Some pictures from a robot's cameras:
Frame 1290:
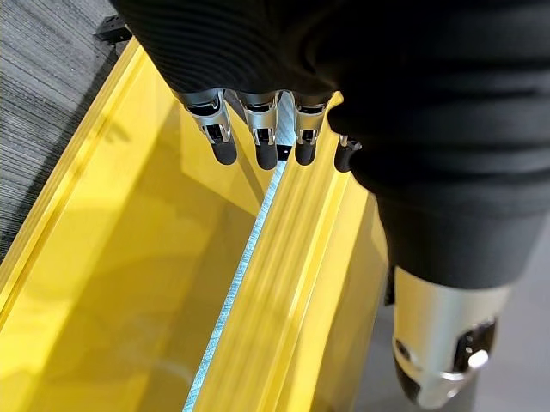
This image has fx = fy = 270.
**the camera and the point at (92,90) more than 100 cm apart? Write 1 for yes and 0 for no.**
0

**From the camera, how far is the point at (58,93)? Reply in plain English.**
Along the camera's viewing axis, the point at (58,93) is 53.0 cm out.

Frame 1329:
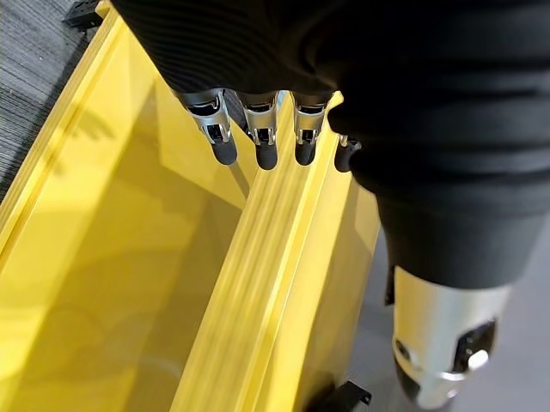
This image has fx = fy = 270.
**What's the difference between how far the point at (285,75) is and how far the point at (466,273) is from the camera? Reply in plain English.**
The front-to-back separation from the point at (466,273) back to the point at (285,75) is 2.1 cm.

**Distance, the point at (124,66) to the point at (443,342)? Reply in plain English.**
The point at (443,342) lies at a distance from the point at (124,66) of about 53.6 cm.

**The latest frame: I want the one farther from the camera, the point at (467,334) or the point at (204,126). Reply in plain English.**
Between the point at (467,334) and the point at (204,126), the more distant from the lens is the point at (204,126).

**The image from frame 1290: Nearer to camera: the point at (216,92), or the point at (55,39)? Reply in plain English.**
For the point at (216,92) versus the point at (55,39), closer to the camera is the point at (216,92).

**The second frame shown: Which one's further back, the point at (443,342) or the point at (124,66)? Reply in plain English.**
From the camera's viewpoint, the farther of the point at (443,342) and the point at (124,66) is the point at (124,66).

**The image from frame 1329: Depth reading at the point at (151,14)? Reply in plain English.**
The distance from the camera to the point at (151,14) is 6.5 cm.

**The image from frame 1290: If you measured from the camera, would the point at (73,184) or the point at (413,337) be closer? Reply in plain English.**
Between the point at (73,184) and the point at (413,337), the one closer to the camera is the point at (413,337).

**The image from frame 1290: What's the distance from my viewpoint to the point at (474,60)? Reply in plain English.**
In camera coordinates, the point at (474,60) has a depth of 4.2 cm.

